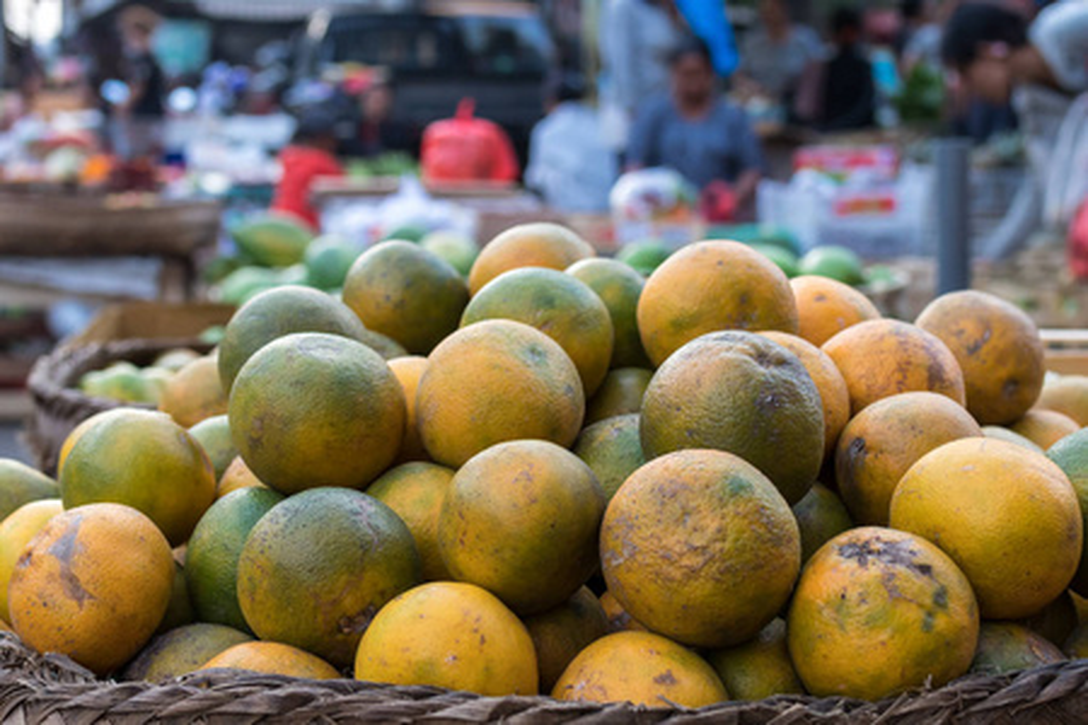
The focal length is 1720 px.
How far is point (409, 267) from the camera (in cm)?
79.4
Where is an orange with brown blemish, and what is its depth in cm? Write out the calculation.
Pixel: (881, 617)
Endpoints: (789, 631), (975, 602)
Size in the image = √((975 − 789)² + (631 − 602)²) = 188 px
Physical size ≈ 7.0 cm
Depth = focal length × physical size / size in the image = 1720 × 7.0 / 188 = 64.0 cm
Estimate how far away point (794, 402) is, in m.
0.670
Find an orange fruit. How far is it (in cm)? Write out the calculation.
Pixel: (702, 542)
Endpoints: (620, 489), (782, 605)
Size in the image = √((782 − 620)² + (605 − 489)²) = 199 px
Physical size ≈ 7.4 cm
Depth = focal length × physical size / size in the image = 1720 × 7.4 / 199 = 64.0 cm
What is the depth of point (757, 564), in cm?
63.7
